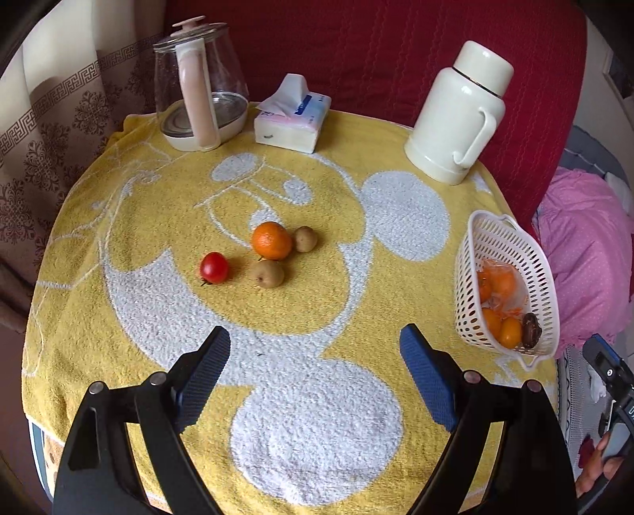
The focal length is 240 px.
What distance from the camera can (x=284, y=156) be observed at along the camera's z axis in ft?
1.064

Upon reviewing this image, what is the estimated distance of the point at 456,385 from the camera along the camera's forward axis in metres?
0.066

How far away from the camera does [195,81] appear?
182mm

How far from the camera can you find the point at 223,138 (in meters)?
0.315

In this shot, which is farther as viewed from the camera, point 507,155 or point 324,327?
point 507,155

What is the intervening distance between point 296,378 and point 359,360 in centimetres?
5.8

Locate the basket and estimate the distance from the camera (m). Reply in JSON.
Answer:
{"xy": [503, 234], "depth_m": 0.240}

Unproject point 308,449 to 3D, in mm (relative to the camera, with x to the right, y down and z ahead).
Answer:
(-5, 159, 161)

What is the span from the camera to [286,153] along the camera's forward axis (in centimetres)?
32.8

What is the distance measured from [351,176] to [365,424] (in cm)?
29.6

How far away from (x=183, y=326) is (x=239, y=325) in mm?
56

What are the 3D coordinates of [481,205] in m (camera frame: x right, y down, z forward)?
(0.293, -0.098, 0.348)

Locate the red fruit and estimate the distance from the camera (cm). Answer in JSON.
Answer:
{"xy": [214, 267], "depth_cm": 20.8}

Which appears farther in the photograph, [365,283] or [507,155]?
[507,155]

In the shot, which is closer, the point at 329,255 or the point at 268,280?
the point at 268,280

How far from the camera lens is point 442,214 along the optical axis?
30.9 cm

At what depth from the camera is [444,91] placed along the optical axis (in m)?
0.249

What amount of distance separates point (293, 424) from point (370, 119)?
48.3 centimetres

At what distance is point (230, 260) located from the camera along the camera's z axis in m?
0.238
